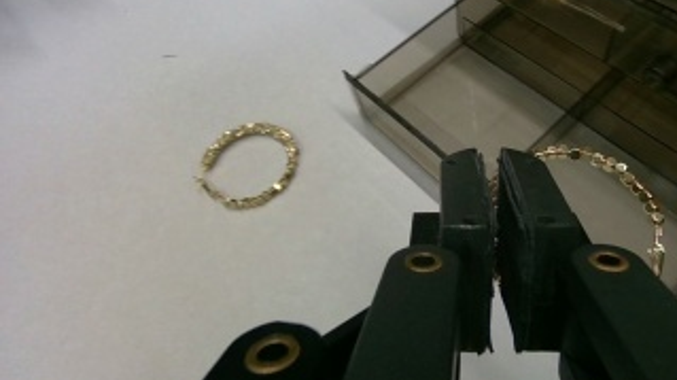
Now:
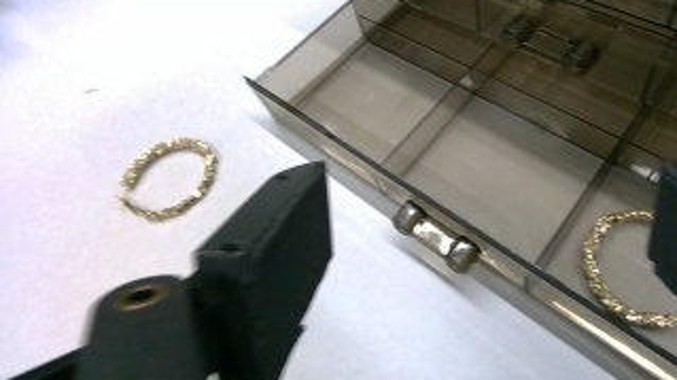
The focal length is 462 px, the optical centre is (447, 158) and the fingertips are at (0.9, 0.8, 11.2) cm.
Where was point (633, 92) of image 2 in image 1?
out of view
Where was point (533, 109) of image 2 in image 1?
[648, 149]
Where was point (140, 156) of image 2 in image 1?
[221, 137]
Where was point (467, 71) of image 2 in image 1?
[581, 97]
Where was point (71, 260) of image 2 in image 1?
[146, 238]
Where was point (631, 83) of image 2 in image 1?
out of view
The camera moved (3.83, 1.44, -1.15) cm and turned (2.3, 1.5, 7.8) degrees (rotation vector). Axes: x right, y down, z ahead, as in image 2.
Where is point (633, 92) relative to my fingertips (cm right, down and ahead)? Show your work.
Same point in image 1: out of view, so can't triangulate
Depth ≈ 16.1 cm
Right of the camera = (x - centre x) · depth / focal length = (633 - 447) · 16.1 / 462 = 6.5 cm
Down from the camera = (y - centre y) · depth / focal length = (92 - 158) · 16.1 / 462 = -2.3 cm
Offset = (right, down, depth) - fingertips = (6.5, -2.3, 16.1) - (0.9, 0.8, 11.2) = (5.6, -3.1, 4.9) cm
Between the fingers? no
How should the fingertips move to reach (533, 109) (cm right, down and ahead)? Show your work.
Same point in image 1: (648, 149)
Lens distortion: small
Without the rotation = (648, 149) rotated by (-2.3, -1.5, -7.8) degrees = (632, 141)
Parallax in x = 632 - 533 = 99 px
Pixels from centre = 632 - 447 = 185 px
Depth = (focal length · move right - pixels from centre · move ahead) / parallax = (462 · 3.83 - 185 · (-1.15)) / 99 = (1769.46 - (-212.75)) / 99 = 1982.21 / 99 = 20.0 cm
Right of the camera = (x - centre x) · depth / focal length = (533 - 447) · 20.0 / 462 = 3.7 cm
Down from the camera = (y - centre y) · depth / focal length = (109 - 158) · 20.0 / 462 = -2.1 cm
Offset = (right, down, depth) - fingertips = (3.7, -2.1, 20.0) - (0.9, 0.8, 11.2) = (2.8, -2.9, 8.8) cm
Between the fingers? no
